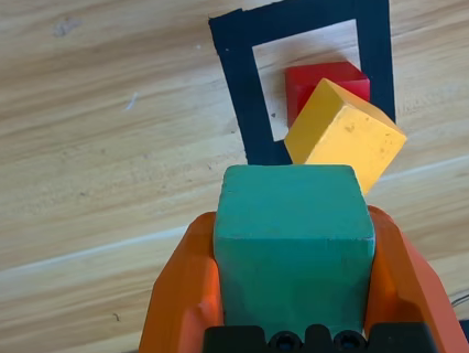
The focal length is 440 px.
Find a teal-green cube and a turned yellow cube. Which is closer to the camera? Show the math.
Teal-green cube: at (295, 230), depth ≈ 11.1 cm
Turned yellow cube: at (339, 128), depth ≈ 19.9 cm
Compare the depths: 11.1 < 19.9
Answer: teal-green cube
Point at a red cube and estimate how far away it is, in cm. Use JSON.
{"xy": [302, 78], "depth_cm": 23.9}
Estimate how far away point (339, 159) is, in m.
0.21
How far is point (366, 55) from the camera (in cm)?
26.2
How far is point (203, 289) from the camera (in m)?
0.10
